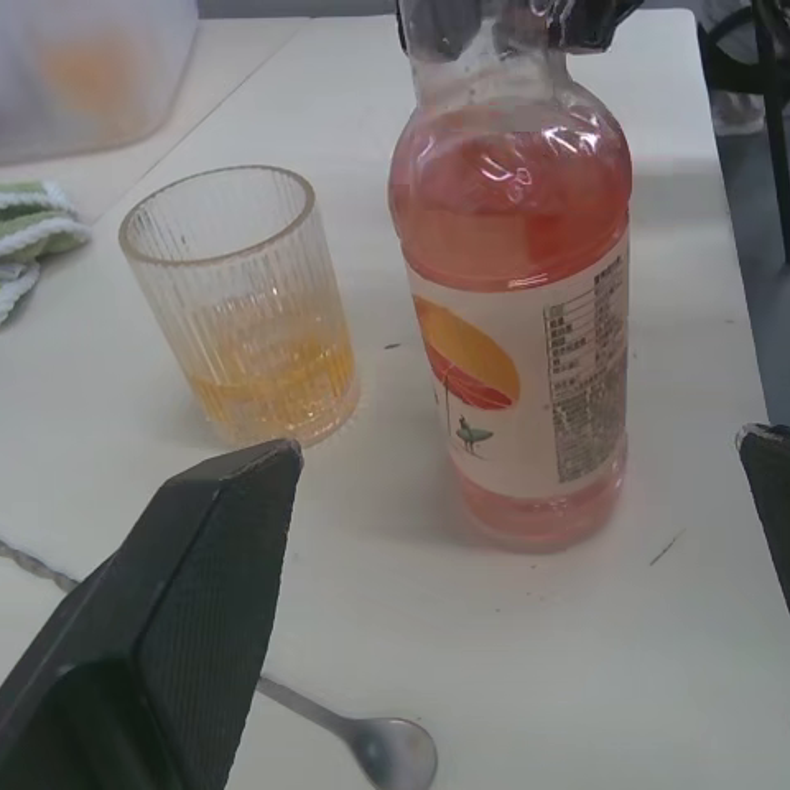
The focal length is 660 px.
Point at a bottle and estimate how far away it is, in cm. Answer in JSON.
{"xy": [512, 163], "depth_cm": 14.9}
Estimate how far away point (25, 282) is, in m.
0.35
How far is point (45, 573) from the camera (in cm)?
23.6
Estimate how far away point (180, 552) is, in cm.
6.5
